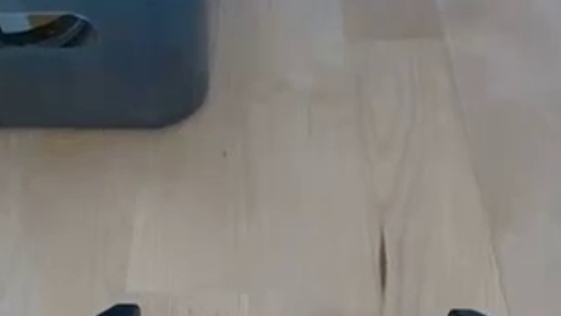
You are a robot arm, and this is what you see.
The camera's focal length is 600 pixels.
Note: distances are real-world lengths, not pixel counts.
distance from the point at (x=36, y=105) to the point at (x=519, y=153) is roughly 8 in
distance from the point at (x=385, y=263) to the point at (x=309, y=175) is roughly 2 in
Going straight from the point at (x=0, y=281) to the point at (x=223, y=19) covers 7 in.
